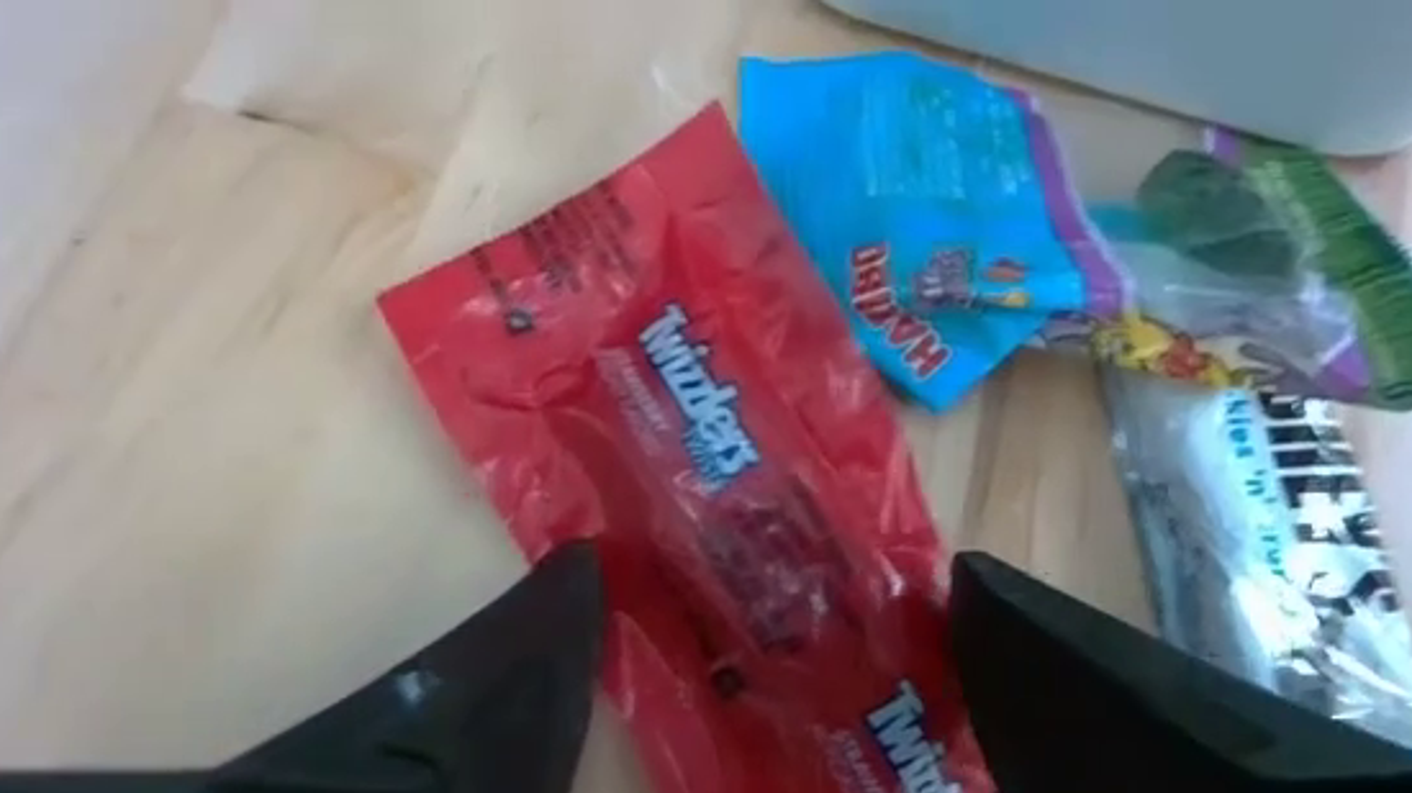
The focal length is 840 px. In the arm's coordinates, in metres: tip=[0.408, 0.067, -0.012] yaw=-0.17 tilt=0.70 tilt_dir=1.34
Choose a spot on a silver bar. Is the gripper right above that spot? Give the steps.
Silver bar: pixel (1256, 517)
Where the gripper would land: (791, 595)
Offset right in the image: about 0.057 m
Offset up in the image: about 0.009 m
Image right, in the arm's axes = (cos(yaw), sin(yaw)) = (cos(-0.17), sin(-0.17)) = (0.986, -0.169)
Image up, in the arm's axes = (-sin(yaw), cos(yaw)) = (0.169, 0.986)
Move = offset right * image right + offset up * image up = 0.057 * (0.986, -0.169) + 0.009 * (0.169, 0.986) = (0.058, -0.001) m
New position = tip + move = (0.408, 0.067) + (0.058, -0.001) = (0.466, 0.066) m
Length of the move = sqrt(0.058^2 + (-0.001)^2) = 0.058 m
Lined up (within 0.02 m)? 0.058 >= 0.02, so no
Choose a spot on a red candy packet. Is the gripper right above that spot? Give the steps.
Red candy packet: pixel (722, 488)
Where the gripper would land: (791, 595)
Offset right in the image: about -0.010 m
Offset up in the image: about 0.010 m
Image right, in the arm's axes = (cos(yaw), sin(yaw)) = (cos(-0.17), sin(-0.17)) = (0.986, -0.169)
Image up, in the arm's axes = (-sin(yaw), cos(yaw)) = (0.169, 0.986)
Move = offset right * image right + offset up * image up = -0.010 * (0.986, -0.169) + 0.010 * (0.169, 0.986) = (-0.008, 0.012) m
New position = tip + move = (0.408, 0.067) + (-0.008, 0.012) = (0.400, 0.079) m
Length of the move = sqrt((-0.008)^2 + 0.012^2) = 0.014 m
Lined up (within 0.02 m)? 0.014 < 0.02, so yes
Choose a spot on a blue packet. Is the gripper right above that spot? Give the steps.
Blue packet: pixel (922, 191)
Where the gripper would land: (791, 595)
Offset right in the image: about 0.018 m
Offset up in the image: about 0.052 m
Image right, in the arm's axes = (cos(yaw), sin(yaw)) = (cos(-0.17), sin(-0.17)) = (0.986, -0.169)
Image up, in the arm's axes = (-sin(yaw), cos(yaw)) = (0.169, 0.986)
Move = offset right * image right + offset up * image up = 0.018 * (0.986, -0.169) + 0.052 * (0.169, 0.986) = (0.027, 0.048) m
New position = tip + move = (0.408, 0.067) + (0.027, 0.048) = (0.435, 0.115) m
Length of the move = sqrt(0.027^2 + 0.048^2) = 0.055 m
Lined up (within 0.02 m)? 0.055 >= 0.02, so no
